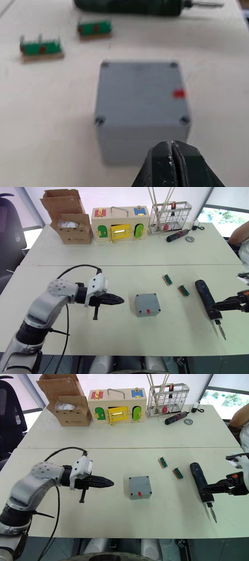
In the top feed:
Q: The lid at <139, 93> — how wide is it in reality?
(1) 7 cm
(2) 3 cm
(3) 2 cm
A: 1
